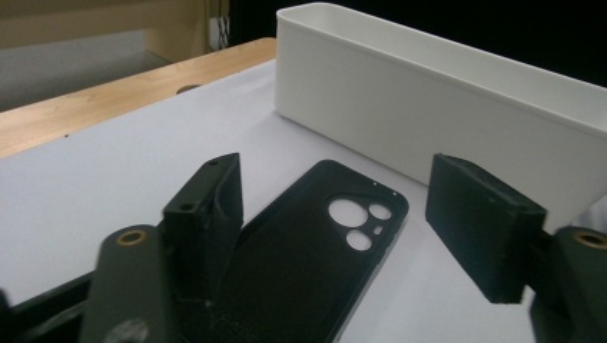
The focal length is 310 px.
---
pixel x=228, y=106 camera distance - 12.4 inches.
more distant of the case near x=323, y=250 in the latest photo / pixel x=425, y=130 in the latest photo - Pixel x=425, y=130 in the latest photo.
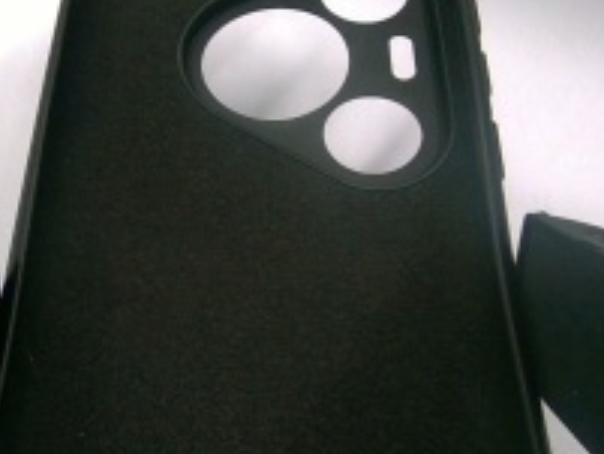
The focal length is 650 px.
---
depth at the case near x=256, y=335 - 3.8 inches.
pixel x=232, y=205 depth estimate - 4.1 inches.
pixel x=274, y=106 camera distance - 6.5 inches.
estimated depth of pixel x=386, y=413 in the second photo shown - 3.6 inches.
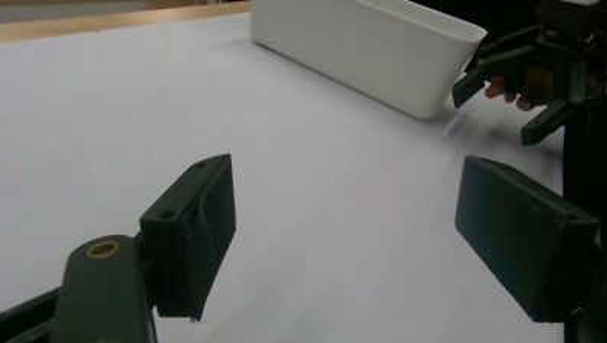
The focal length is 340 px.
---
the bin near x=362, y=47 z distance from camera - 14.3 inches.
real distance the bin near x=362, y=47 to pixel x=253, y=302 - 11.5 inches.
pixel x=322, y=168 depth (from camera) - 10.5 inches.
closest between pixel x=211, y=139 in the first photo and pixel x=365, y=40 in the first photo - Pixel x=211, y=139 in the first photo.
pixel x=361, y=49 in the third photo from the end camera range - 9.0 inches.
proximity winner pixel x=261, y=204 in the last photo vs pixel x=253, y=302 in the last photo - Pixel x=253, y=302 in the last photo.
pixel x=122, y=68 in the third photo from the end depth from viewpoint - 70.3 inches.
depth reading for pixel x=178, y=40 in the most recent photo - 15.8 inches.
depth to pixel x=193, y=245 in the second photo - 4.0 inches.
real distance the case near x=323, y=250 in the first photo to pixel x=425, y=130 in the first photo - 4.7 inches.
